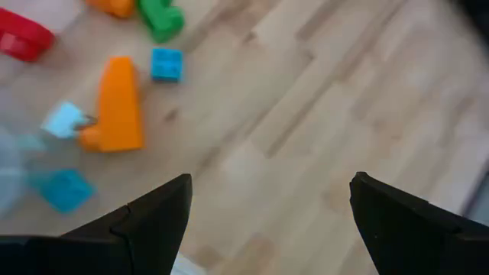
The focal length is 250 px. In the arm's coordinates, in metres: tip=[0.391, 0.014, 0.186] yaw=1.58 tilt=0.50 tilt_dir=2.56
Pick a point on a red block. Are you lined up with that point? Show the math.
Red block: at (26, 38)
Spot straight below the gripper: (207, 165)
Error right in the image: about -0.174 m
Error up in the image: about 0.121 m
Image right, in the arm's axes = (cos(yaw), sin(yaw)) = (cos(1.58), sin(1.58)) = (-0.009, 1.000)
Image up, in the arm's axes = (-sin(yaw), cos(yaw)) = (-1.000, -0.009)
Move = error right * image right + error up * image up = -0.174 * (-0.009, 1.000) + 0.121 * (-1.000, -0.009) = (-0.119, -0.175) m
Target = tip + move = (0.391, 0.014) + (-0.119, -0.175) = (0.272, -0.161) m
Distance to move = sqrt((-0.119)^2 + (-0.175)^2) = 0.212 m
Lined up (within 0.02 m)? 0.212 >= 0.02, so no
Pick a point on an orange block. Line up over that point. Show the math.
Orange block: at (114, 136)
Spot straight below the gripper: (207, 165)
Error right in the image: about -0.096 m
Error up in the image: about 0.031 m
Image right, in the arm's axes = (cos(yaw), sin(yaw)) = (cos(1.58), sin(1.58)) = (-0.009, 1.000)
Image up, in the arm's axes = (-sin(yaw), cos(yaw)) = (-1.000, -0.009)
Move = error right * image right + error up * image up = -0.096 * (-0.009, 1.000) + 0.031 * (-1.000, -0.009) = (-0.030, -0.096) m
Target = tip + move = (0.391, 0.014) + (-0.030, -0.096) = (0.361, -0.082) m
Distance to move = sqrt((-0.030)^2 + (-0.096)^2) = 0.101 m
Lined up to begin with (within 0.02 m)? 0.101 >= 0.02, so no
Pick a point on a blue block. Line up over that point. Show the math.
Blue block: at (166, 58)
Spot straight below the gripper: (207, 165)
Error right in the image: about -0.049 m
Error up in the image: about 0.119 m
Image right, in the arm's axes = (cos(yaw), sin(yaw)) = (cos(1.58), sin(1.58)) = (-0.009, 1.000)
Image up, in the arm's axes = (-sin(yaw), cos(yaw)) = (-1.000, -0.009)
Move = error right * image right + error up * image up = -0.049 * (-0.009, 1.000) + 0.119 * (-1.000, -0.009) = (-0.119, -0.050) m
Target = tip + move = (0.391, 0.014) + (-0.119, -0.050) = (0.272, -0.036) m
Distance to move = sqrt((-0.119)^2 + (-0.050)^2) = 0.129 m
Lined up to begin with (within 0.02 m)? 0.129 >= 0.02, so no
